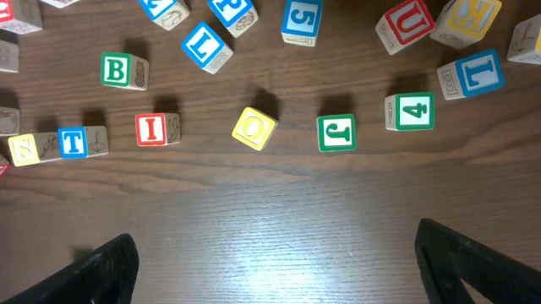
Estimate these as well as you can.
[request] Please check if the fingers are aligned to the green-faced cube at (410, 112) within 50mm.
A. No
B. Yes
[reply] A. No
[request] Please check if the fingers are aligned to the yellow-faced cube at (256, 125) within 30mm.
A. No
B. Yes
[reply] B. Yes
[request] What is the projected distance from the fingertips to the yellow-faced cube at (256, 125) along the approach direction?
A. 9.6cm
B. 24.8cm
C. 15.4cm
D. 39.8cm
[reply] C. 15.4cm
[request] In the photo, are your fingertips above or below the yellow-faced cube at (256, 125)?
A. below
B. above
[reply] A. below
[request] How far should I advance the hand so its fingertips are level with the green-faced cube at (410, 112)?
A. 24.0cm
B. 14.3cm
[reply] B. 14.3cm
